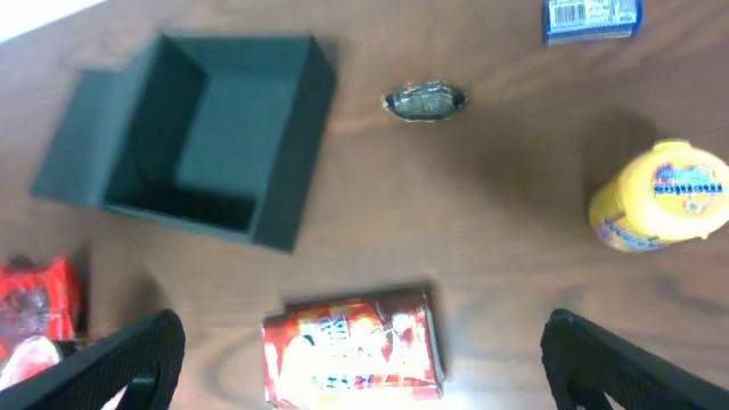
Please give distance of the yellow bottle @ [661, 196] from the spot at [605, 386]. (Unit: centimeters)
about 19.5 centimetres
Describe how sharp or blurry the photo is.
The photo is somewhat soft and blurry, especially towards the left side.
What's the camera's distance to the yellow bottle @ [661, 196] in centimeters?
about 21.6 centimetres
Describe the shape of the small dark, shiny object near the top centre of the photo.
It looks like a flattened oval with slightly pointed ends.
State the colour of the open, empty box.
Dark green or teal
